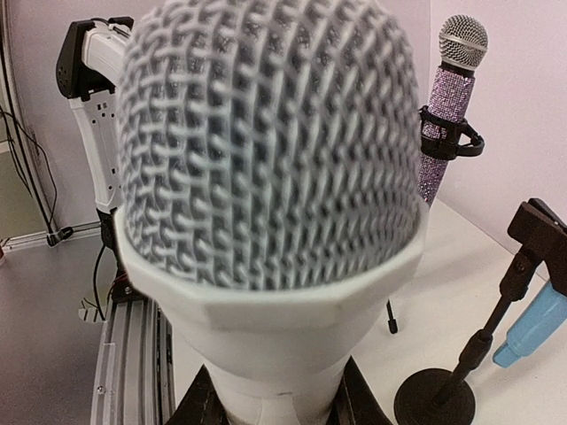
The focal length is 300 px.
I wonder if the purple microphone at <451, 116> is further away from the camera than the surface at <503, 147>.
No
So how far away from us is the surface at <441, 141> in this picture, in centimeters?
Maybe 26.6 cm.
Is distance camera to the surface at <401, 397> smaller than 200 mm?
No
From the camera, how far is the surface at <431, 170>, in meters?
0.302 m or so.
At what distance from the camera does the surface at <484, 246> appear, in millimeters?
576 mm.
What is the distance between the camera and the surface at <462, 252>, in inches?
About 22.2 in from the camera.
